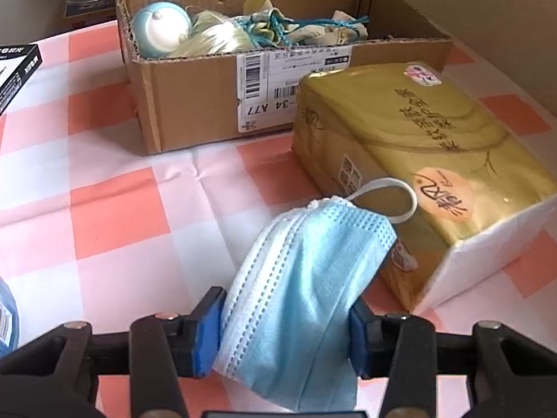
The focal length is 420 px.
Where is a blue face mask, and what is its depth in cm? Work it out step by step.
Position in the image: (312, 262)
Endpoints: (274, 403), (339, 197)
Size in the image = √((339 - 274)² + (403 - 197)²) = 216 px
Physical size ≈ 7.5 cm
Depth = focal length × physical size / size in the image = 420 × 7.5 / 216 = 14.6 cm
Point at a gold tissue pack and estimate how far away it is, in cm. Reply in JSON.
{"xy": [390, 119], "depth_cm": 20.4}
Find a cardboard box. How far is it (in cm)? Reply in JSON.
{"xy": [190, 102], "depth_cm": 23.6}
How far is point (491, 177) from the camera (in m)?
0.182
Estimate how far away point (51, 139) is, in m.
0.268
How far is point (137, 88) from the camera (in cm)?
22.9
